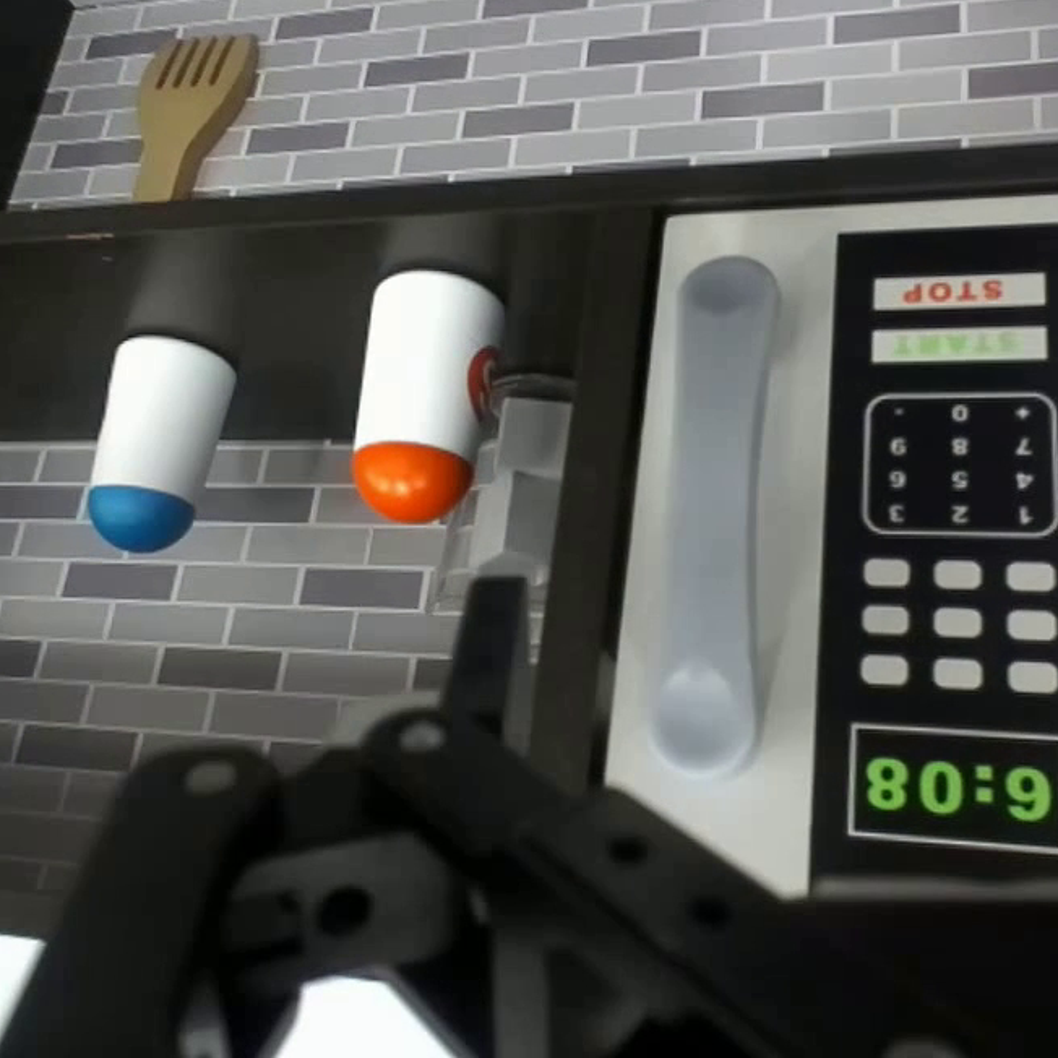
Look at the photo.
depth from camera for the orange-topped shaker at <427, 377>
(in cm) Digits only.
27.9
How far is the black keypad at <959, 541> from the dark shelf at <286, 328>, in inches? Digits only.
7.7
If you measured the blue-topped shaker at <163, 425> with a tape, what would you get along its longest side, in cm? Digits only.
6.0
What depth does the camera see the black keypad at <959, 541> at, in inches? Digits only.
8.5
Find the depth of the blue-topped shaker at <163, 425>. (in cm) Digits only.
32.9
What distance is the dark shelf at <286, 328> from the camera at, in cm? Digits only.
32.4
